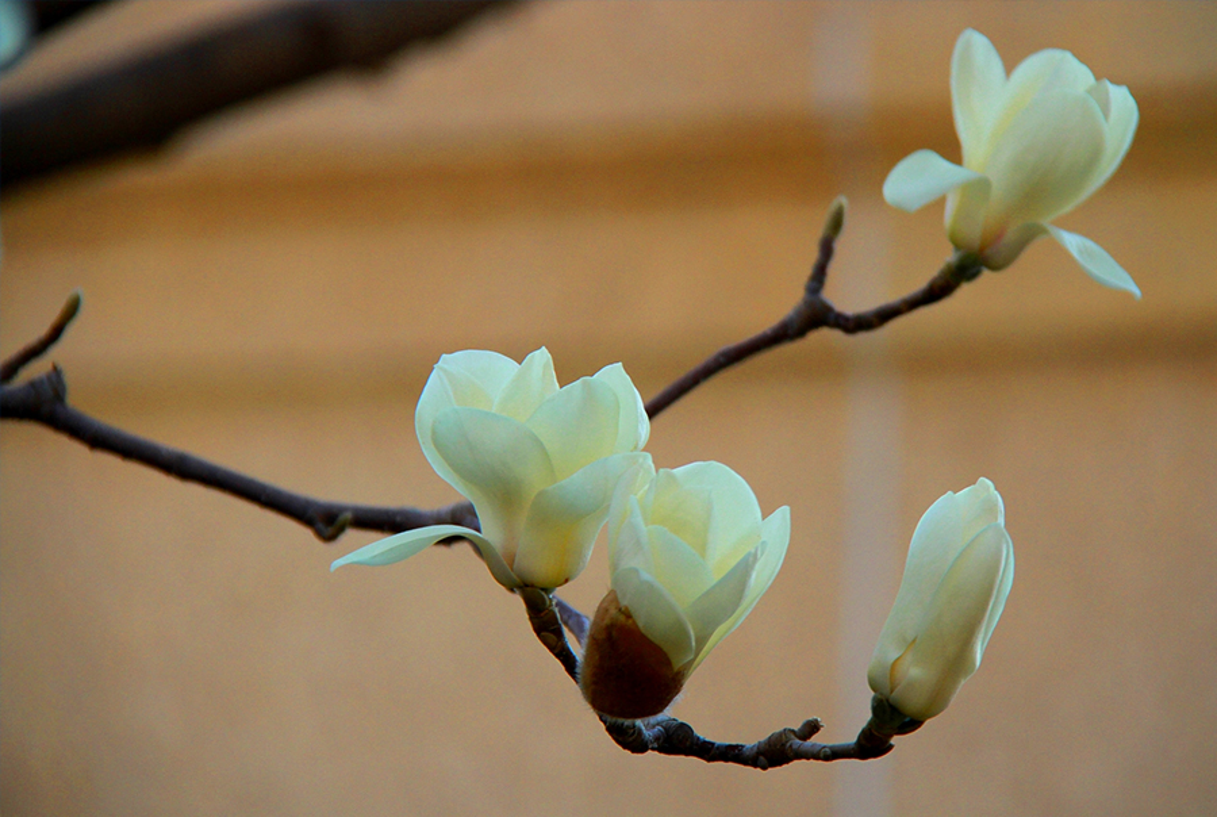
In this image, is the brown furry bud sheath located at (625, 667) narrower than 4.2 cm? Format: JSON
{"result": true}
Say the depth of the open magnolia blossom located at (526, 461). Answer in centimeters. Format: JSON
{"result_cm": 42.7}
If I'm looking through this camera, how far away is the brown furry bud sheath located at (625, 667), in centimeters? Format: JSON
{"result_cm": 42.6}
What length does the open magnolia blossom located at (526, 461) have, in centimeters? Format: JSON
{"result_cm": 9.7}
